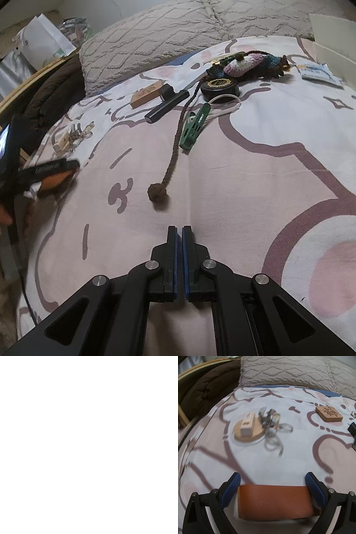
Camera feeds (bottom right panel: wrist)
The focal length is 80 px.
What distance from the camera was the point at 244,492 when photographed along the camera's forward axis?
0.284ft

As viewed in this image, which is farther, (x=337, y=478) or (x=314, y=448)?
(x=314, y=448)

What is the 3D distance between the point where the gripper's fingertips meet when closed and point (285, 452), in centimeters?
3.8

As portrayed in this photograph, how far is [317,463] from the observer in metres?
0.11

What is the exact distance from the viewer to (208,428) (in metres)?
0.18

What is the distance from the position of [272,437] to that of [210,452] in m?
0.12

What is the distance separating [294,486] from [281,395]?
0.29 metres

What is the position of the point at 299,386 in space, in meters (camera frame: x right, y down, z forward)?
(0.184, -0.356, 0.391)

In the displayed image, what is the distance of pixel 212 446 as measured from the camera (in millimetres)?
150

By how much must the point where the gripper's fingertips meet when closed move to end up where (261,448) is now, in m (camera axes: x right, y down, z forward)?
(-0.017, -0.037, 0.010)

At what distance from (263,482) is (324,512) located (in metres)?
0.08

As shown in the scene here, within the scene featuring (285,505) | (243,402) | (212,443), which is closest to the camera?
(285,505)

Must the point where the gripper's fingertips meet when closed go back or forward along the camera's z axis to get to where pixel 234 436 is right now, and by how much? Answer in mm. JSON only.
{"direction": "forward", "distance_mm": 30}

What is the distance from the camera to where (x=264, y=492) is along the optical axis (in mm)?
84

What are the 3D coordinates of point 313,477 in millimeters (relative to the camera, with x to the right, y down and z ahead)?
(57, 39, 86)

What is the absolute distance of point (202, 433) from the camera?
0.17 metres

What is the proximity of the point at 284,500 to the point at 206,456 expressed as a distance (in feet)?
0.51

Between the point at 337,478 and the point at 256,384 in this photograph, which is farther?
the point at 256,384

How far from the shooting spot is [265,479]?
10.6cm

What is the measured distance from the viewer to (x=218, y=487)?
100 millimetres

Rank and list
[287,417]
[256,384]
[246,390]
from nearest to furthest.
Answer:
[287,417], [246,390], [256,384]

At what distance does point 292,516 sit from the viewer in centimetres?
6.2

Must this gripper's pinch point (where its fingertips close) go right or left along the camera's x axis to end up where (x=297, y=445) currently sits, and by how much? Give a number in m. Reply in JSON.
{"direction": "right", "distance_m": 0.044}

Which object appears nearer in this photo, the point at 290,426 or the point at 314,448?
the point at 314,448

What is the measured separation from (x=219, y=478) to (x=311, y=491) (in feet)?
0.43

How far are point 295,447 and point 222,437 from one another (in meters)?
0.15

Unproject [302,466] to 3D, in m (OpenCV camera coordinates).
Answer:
(0.051, 0.031, 0.112)
